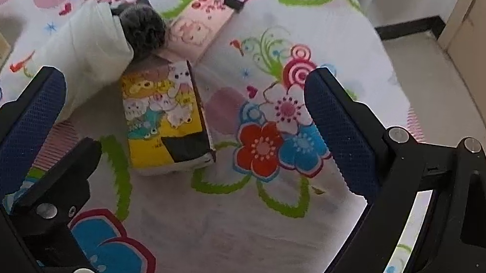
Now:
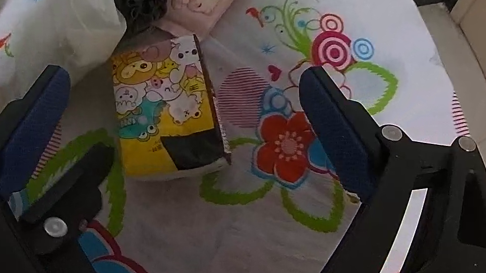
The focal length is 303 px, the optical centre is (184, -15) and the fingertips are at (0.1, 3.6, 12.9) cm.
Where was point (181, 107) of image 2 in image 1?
[176, 115]
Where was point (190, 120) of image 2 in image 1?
[183, 125]
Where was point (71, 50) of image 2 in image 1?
[91, 70]
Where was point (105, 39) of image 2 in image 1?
[118, 63]
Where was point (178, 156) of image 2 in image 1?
[174, 152]
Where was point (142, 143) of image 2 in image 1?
[146, 142]
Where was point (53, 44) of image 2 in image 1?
[75, 66]
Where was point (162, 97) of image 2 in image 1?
[162, 107]
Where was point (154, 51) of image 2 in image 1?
[155, 73]
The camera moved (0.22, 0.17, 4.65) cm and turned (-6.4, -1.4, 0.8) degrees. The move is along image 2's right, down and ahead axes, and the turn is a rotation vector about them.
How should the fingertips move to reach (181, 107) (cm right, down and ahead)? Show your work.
Same point in image 1: (176, 115)
Lens distortion: too large to triangulate
Depth ≈ 13.8 cm
Right of the camera ≈ -0.1 cm
Down from the camera ≈ 5.9 cm
From the fingertips = (right, down, depth) - fingertips = (-0.1, 5.9, 13.8) - (0.1, 3.6, 12.9) = (-0.2, 2.3, 0.9) cm
Between the fingers? no
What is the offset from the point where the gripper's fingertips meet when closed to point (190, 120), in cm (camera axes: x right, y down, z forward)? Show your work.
Same point in image 1: (183, 125)
Lens distortion: large, but it has little effect on this depth
Corrected for the turn = (183, 125) rotated by (6.4, 1.4, -0.8) degrees = (192, 86)
Shift in y = 86 - 120 = -34 px
Pixels from centre = 86 - (-15) = 101 px
Depth = (focal length · move down - pixels from centre · move ahead) / shift = (303 · 0.17 - 101 · 4.65) / (-34) = (51.51 - 469.65) / (-34) = -418.14 / (-34) = 12.3 cm
Right of the camera ≈ 0.3 cm
Down from the camera ≈ 5.9 cm
From the fingertips = (right, down, depth) - fingertips = (0.3, 5.9, 12.3) - (0.1, 3.6, 12.9) = (0.2, 2.3, -0.6) cm
Between the fingers? no
